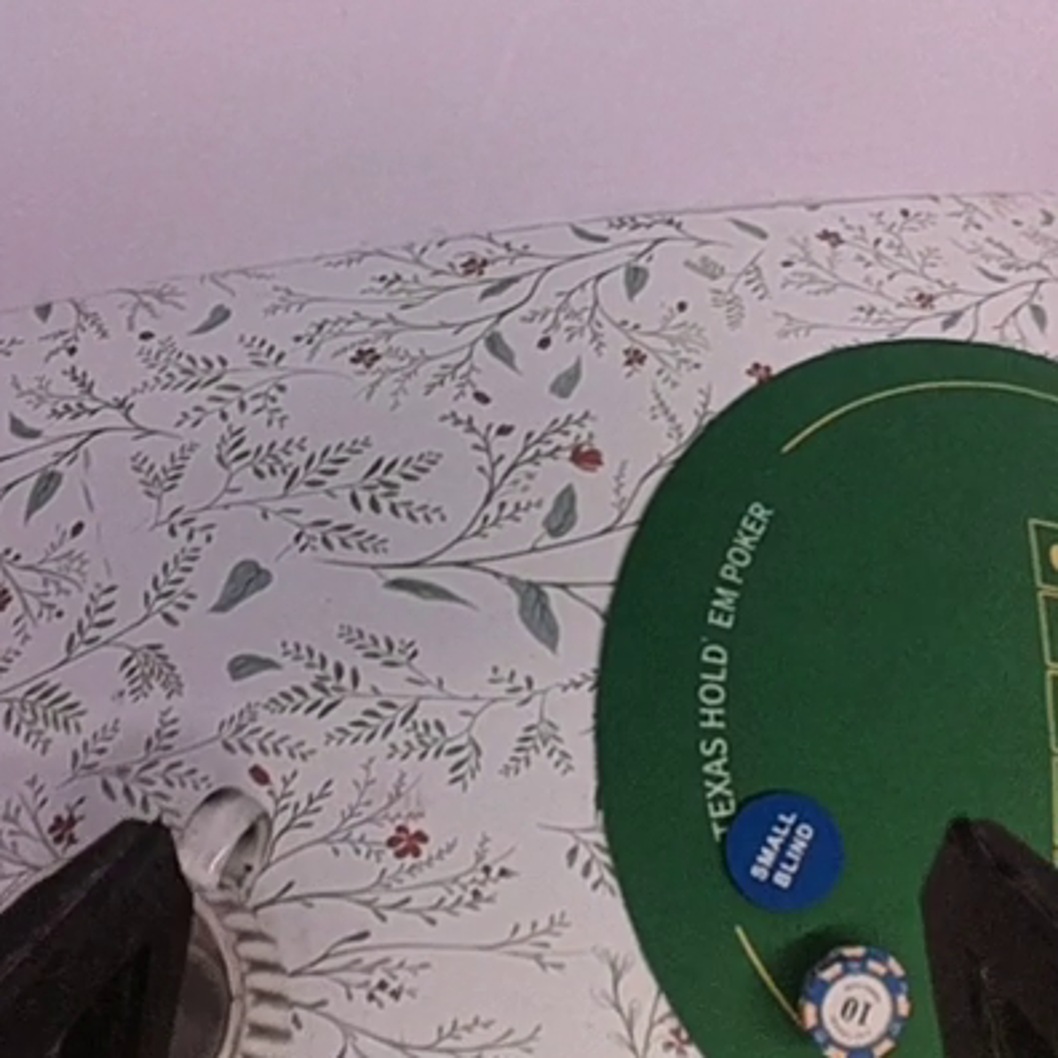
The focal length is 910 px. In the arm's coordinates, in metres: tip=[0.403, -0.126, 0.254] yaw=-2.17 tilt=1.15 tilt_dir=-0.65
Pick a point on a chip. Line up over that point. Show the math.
Chip: pixel (856, 1005)
Going straight down, the gripper lands at: (478, 1005)
Gap right in the image ≈ 0.133 m
Gap up in the image ≈ -0.008 m
Image right, in the arm's axes = (cos(yaw), sin(yaw)) = (cos(-2.17), sin(-2.17)) = (-0.564, -0.826)
Image up, in the arm's axes = (-sin(yaw), cos(yaw)) = (0.826, -0.564)
Move = gap right × image right + gap up × image up = 0.133 × (-0.564, -0.826) + (-0.008) × (0.826, -0.564) = (-0.082, -0.105) m
New position = tip + move = (0.403, -0.126) + (-0.082, -0.105) = (0.321, -0.231) m
Distance to move = √((-0.082)² + (-0.105)²) = 0.133 m
Lined up before the move (within 0.02 m)? 0.133 ≥ 0.02, so no
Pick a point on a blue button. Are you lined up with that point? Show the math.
Blue button: pixel (784, 845)
Going straight down, the gripper lands at: (478, 1005)
Gap right in the image ≈ 0.116 m
Gap up in the image ≈ 0.060 m
Image right, in the arm's axes = (cos(yaw), sin(yaw)) = (cos(-2.17), sin(-2.17)) = (-0.564, -0.826)
Image up, in the arm's axes = (-sin(yaw), cos(yaw)) = (0.826, -0.564)
Move = gap right × image right + gap up × image up = 0.116 × (-0.564, -0.826) + 0.060 × (0.826, -0.564) = (-0.016, -0.130) m
New position = tip + move = (0.403, -0.126) + (-0.016, -0.130) = (0.387, -0.256) m
Distance to move = √((-0.016)² + (-0.130)²) = 0.131 m
Lined up (within 0.02 m)? 0.131 ≥ 0.02, so no
